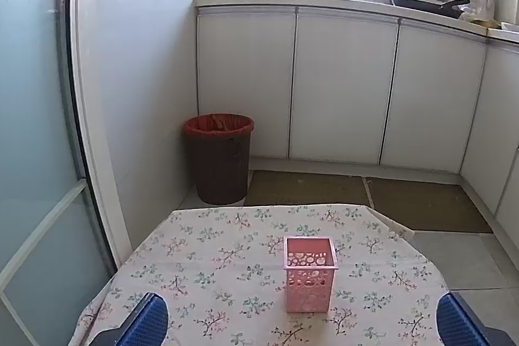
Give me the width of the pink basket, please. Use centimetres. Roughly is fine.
Approx. 7 centimeters
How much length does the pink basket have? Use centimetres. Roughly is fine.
Approx. 12 centimeters
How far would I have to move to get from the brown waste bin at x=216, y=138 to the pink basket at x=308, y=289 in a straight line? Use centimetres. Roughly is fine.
Approx. 78 centimeters
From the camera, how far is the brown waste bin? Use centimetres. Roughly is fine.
Approx. 110 centimeters
